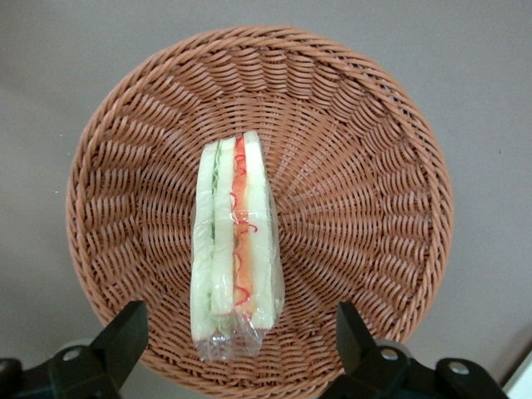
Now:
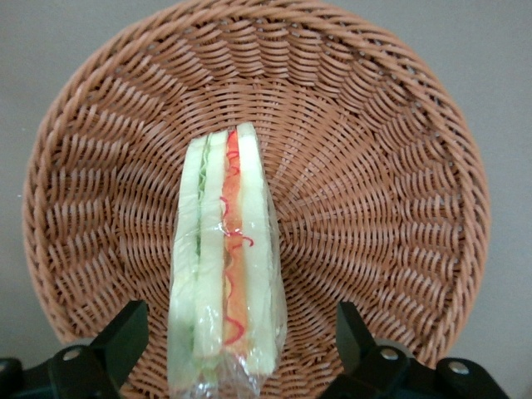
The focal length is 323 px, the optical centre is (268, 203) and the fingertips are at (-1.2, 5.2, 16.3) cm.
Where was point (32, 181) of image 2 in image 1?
[74, 179]
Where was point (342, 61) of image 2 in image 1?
[331, 80]
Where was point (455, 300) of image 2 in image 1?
[425, 279]
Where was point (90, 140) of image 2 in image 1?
[121, 145]
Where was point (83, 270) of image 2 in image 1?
[113, 255]
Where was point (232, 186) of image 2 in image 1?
[240, 184]
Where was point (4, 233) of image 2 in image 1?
[42, 224]
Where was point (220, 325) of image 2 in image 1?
[231, 290]
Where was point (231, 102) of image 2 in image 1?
[238, 113]
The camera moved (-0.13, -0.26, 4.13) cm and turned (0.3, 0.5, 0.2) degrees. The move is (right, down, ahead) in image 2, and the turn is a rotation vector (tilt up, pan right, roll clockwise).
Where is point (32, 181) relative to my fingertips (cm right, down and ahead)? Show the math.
In image 1: (74, 179)
Lens distortion: small
Without the rotation = (74, 179) rotated by (-0.3, -0.5, -0.2) degrees = (70, 181)
Disparity in x = 70 - 32 = 38 px
Pixels from centre = 70 - 268 = -198 px
Depth = (focal length × move right - pixels from centre × move ahead) / disparity = (323 × (-0.13) - (-198) × 4.13) / 38 = (-41.99 - (-817.74)) / 38 = 775.75 / 38 = 20.4 cm
Right of the camera ≈ -15.1 cm
Down from the camera ≈ -1.4 cm
From the fingertips = (right, down, depth) - fingertips = (-15.1, -1.4, 20.4) - (-1.2, 5.2, 16.3) = (-13.9, -6.6, 4.1) cm
Would the fingertips close on that exact spot? no
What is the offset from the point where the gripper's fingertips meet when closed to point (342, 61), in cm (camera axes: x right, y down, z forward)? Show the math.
In image 1: (331, 80)
Lens distortion: small
Without the rotation = (331, 80) rotated by (-0.3, -0.5, -0.2) degrees = (328, 82)
Disparity in y = 82 - 61 = 21 px
Pixels from centre = 82 - 203 = -121 px
Depth = (focal length × move down - pixels from centre × move ahead) / disparity = (323 × (-0.26) - (-121) × 4.13) / 21 = (-83.98 - (-499.73)) / 21 = 415.75 / 21 = 19.8 cm
Right of the camera = (x - centre x) × depth / focal length = (342 - 268) × 19.8 / 323 = 4.5 cm
Down from the camera = (y - centre y) × depth / focal length = (61 - 203) × 19.8 / 323 = -8.7 cm
From the fingertips = (right, down, depth) - fingertips = (4.5, -8.7, 19.8) - (-1.2, 5.2, 16.3) = (5.7, -13.9, 3.5) cm
Would the fingertips close on that exact spot? no
